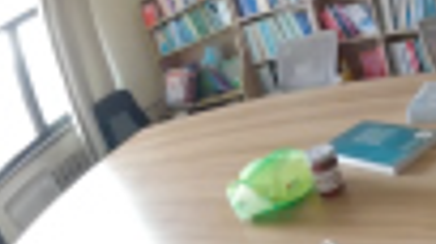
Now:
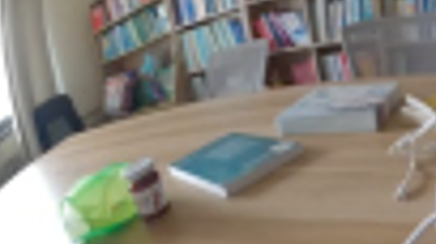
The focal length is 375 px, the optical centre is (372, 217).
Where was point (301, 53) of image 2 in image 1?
[369, 42]
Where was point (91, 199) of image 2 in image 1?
[264, 179]
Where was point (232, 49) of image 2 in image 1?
[300, 40]
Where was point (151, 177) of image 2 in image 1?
[332, 160]
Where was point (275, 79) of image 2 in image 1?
[345, 66]
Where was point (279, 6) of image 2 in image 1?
out of view
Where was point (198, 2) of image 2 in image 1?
out of view
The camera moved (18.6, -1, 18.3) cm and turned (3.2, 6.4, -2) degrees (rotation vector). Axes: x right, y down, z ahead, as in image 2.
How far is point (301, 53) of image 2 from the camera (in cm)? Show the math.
In image 1: (369, 42)
Lens distortion: too large to triangulate
Estimated depth ≈ 205.3 cm
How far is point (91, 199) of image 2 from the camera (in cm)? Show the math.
In image 1: (264, 179)
Lens distortion: too large to triangulate
Estimated depth ≈ 48.0 cm
